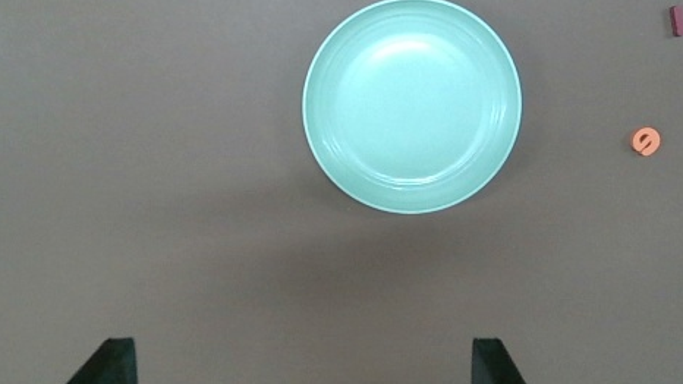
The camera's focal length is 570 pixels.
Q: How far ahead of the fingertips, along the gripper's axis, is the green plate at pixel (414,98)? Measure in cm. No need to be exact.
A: around 37 cm
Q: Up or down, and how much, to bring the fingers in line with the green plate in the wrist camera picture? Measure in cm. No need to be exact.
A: 6 cm up
